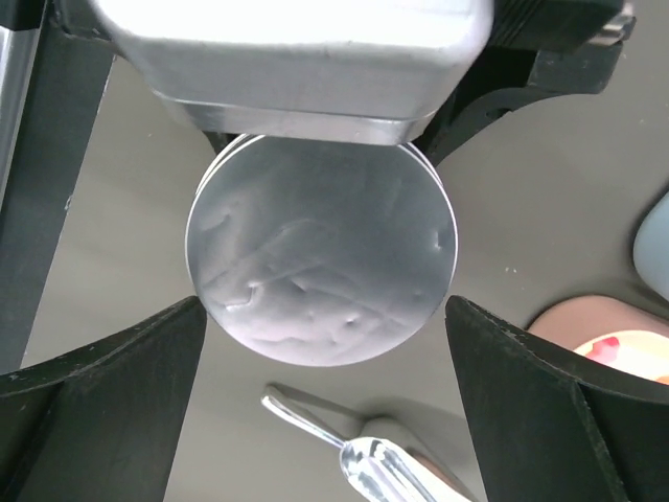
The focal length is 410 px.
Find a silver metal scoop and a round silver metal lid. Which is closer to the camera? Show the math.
Silver metal scoop: pixel (377, 468), depth: about 28.2 cm
Round silver metal lid: pixel (321, 243), depth: about 12.1 cm
Comparison: 12.1 < 28.2
Closer to the camera: round silver metal lid
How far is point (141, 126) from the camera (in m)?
0.201
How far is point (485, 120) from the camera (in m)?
0.145
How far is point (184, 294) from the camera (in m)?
0.247
